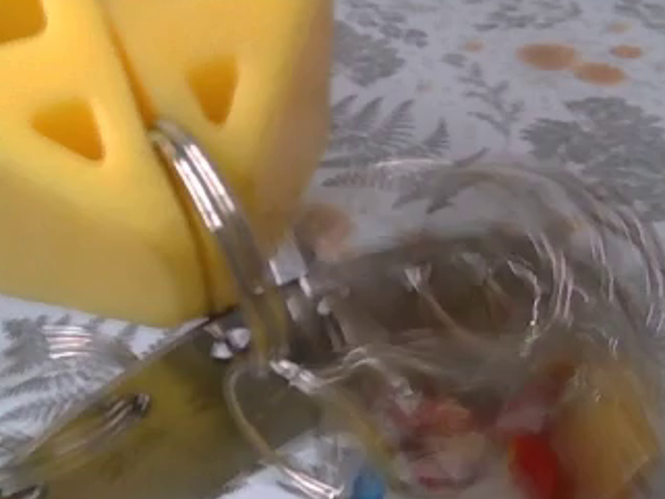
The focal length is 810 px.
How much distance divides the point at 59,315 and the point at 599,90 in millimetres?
361

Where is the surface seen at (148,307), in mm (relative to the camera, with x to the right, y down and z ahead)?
(-17, 5, 74)

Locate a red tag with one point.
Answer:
(539,473)

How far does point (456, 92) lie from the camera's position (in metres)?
0.535

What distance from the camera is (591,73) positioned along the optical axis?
543 mm

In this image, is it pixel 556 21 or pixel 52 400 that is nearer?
pixel 52 400

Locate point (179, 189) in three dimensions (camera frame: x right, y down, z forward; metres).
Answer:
(-0.013, -0.005, 0.067)

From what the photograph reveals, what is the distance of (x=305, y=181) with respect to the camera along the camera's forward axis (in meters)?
0.089

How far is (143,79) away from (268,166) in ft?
0.043

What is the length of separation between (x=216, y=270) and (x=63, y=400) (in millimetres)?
311

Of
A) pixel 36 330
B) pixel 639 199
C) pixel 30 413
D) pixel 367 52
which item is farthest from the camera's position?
pixel 367 52

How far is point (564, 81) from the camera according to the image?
1.757ft

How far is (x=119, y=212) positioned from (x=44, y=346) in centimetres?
33.9

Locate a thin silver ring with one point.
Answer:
(206, 222)

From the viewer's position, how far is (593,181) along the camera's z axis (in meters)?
0.451

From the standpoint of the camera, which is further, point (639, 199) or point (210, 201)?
point (639, 199)

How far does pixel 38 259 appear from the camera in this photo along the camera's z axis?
2.96 inches

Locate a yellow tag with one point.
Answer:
(618, 431)

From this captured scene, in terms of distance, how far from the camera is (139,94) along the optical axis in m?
0.069

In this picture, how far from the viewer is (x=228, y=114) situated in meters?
0.070
